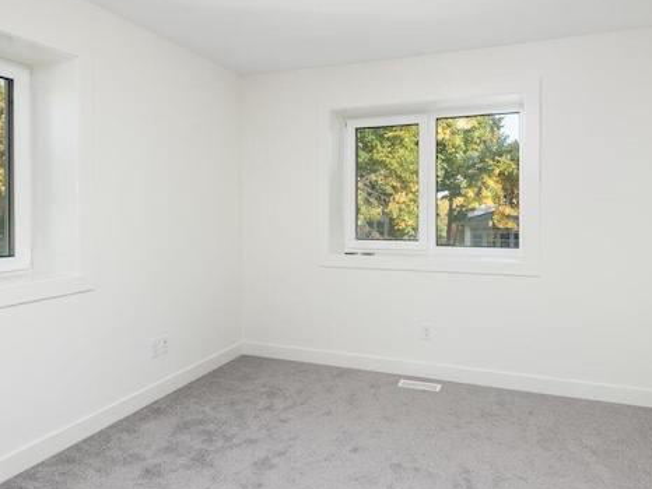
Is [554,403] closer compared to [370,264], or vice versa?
[554,403]

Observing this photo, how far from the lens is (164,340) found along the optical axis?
3289 mm

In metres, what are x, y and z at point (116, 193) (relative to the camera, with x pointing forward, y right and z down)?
(2.89, -1.18, -0.29)

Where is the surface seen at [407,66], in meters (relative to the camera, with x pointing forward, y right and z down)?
(3.54, 0.58, -1.26)

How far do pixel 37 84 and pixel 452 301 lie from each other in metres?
2.82

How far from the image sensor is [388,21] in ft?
9.43

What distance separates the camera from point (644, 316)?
3045 millimetres

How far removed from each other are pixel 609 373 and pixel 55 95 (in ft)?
11.7

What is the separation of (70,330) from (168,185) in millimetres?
1091

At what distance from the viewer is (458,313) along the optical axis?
3510mm

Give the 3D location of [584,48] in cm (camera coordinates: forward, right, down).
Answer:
(307, 159, -121)

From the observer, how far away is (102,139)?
2.78m

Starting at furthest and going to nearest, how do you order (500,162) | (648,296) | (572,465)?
(500,162) > (648,296) > (572,465)

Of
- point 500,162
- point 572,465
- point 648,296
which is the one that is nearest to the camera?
point 572,465

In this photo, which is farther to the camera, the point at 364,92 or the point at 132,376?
the point at 364,92

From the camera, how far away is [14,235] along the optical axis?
2.66 metres

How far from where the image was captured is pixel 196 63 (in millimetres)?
3510

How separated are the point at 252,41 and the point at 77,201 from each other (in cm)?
147

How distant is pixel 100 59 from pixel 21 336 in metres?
1.47

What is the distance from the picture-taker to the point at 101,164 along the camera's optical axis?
277 centimetres

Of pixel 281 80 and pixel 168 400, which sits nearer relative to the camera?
pixel 168 400

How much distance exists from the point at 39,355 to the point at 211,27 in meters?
2.01

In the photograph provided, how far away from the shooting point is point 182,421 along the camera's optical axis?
2.90 metres
